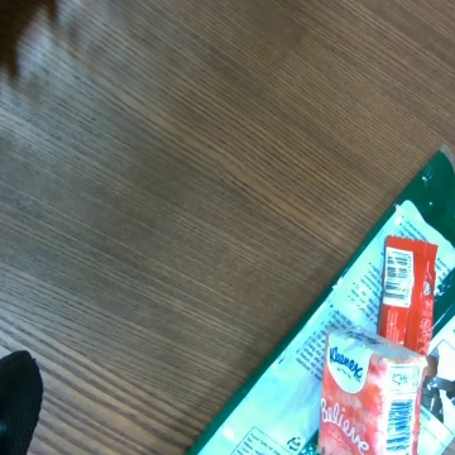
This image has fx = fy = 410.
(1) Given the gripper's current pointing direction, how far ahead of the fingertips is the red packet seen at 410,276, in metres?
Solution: Around 0.124 m to go.
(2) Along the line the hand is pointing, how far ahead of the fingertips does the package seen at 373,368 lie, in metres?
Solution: Roughly 0.071 m ahead of the tips.
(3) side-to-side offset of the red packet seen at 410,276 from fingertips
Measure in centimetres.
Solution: Roughly 8.7 cm to the right for the red packet seen at 410,276.
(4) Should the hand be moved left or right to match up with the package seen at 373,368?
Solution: I'd say right.
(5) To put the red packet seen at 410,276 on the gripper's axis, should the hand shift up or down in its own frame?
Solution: In the gripper's own frame, the vertical direction toward the red packet seen at 410,276 is down.
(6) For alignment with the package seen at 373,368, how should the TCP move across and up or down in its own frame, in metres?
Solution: The alignment correction needed for the package seen at 373,368 in the gripper's frame is 0.055 m to the right and 0.069 m down.
